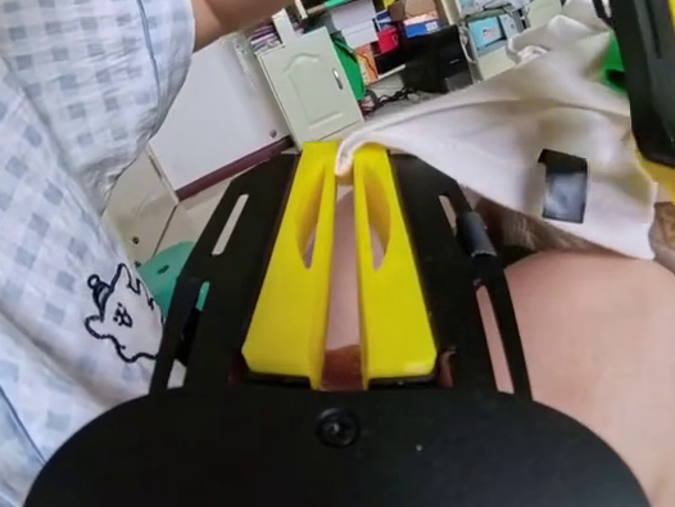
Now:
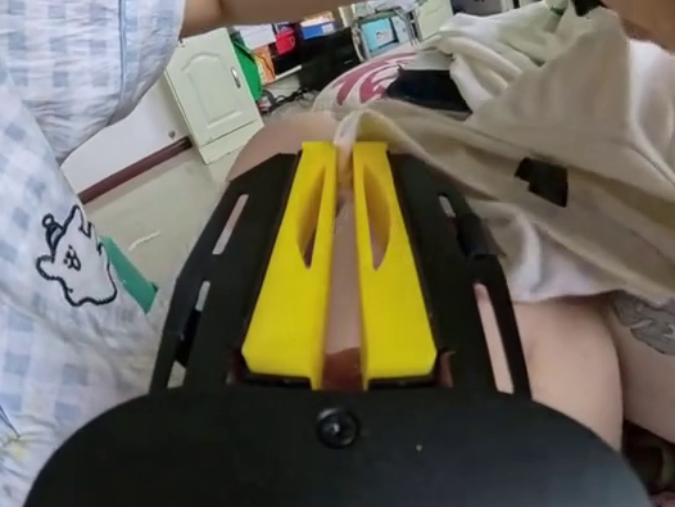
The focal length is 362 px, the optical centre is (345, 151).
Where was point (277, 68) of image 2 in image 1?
[380, 68]
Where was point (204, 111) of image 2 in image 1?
[305, 112]
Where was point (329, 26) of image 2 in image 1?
[433, 24]
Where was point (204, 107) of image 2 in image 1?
[305, 108]
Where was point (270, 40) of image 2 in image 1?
[372, 39]
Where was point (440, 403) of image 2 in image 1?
on the gripper
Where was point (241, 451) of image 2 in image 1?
on the gripper
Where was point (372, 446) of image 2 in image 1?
on the gripper
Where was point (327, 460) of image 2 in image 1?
on the gripper
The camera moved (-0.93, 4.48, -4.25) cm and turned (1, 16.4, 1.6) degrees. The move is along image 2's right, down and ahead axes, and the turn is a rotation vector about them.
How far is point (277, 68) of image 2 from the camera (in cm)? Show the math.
Match in image 1: (380, 68)
Lens distortion: small
Without the rotation = (380, 68) rotated by (-1, -16.4, -1.6) degrees = (273, 74)
Disparity in y = 74 - 68 = 6 px, too small to triangulate
Depth ≈ 235.5 cm
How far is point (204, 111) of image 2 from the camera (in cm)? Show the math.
Match in image 1: (305, 112)
Lens distortion: too large to triangulate
Depth ≈ 182.7 cm
